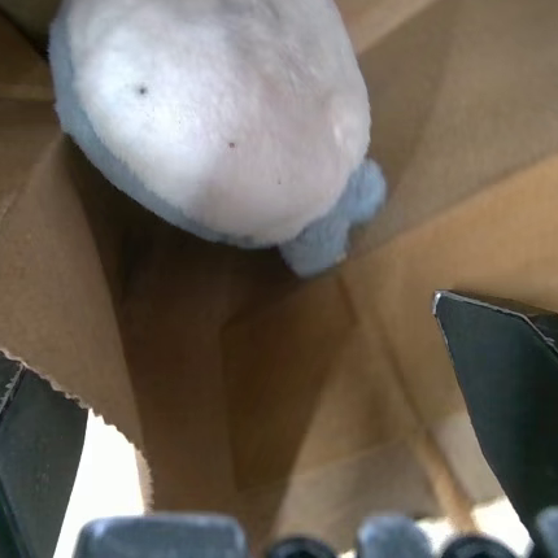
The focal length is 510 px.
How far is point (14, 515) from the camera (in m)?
0.063
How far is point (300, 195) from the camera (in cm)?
10.5
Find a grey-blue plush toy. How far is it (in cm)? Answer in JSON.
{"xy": [210, 79], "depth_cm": 9.2}
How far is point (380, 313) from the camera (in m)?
0.116
